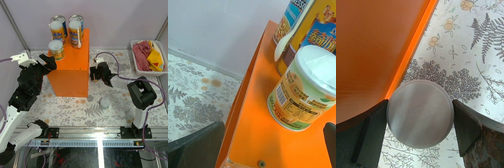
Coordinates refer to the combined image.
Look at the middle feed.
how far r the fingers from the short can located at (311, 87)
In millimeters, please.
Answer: 57
